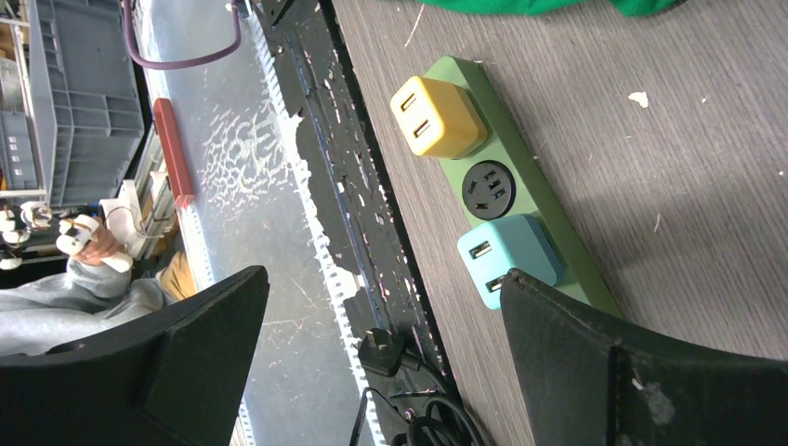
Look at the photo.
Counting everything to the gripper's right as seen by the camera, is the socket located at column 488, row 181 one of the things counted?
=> yes
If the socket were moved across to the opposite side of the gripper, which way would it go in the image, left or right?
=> left
